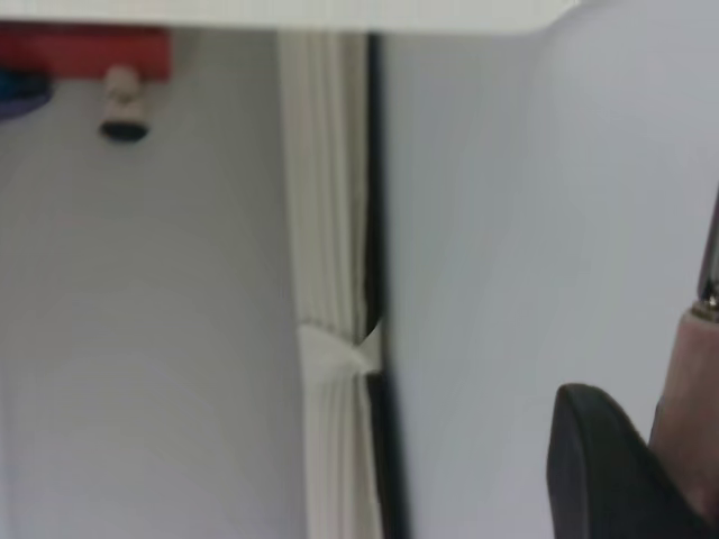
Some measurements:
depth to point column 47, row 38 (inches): 45.6
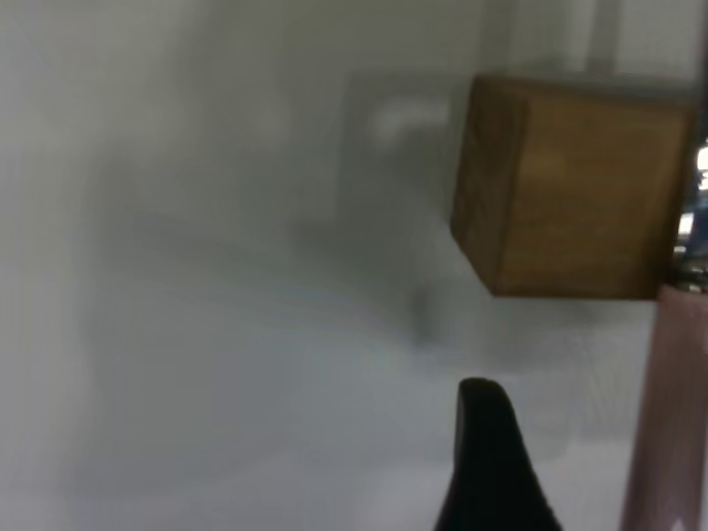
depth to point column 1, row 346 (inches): 6.0
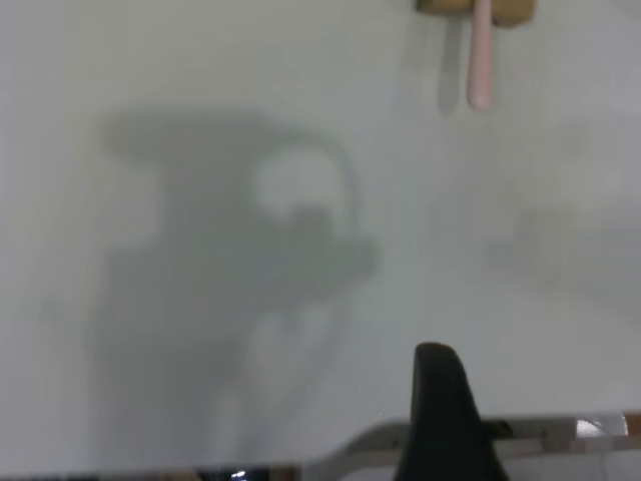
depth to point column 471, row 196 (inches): 15.6
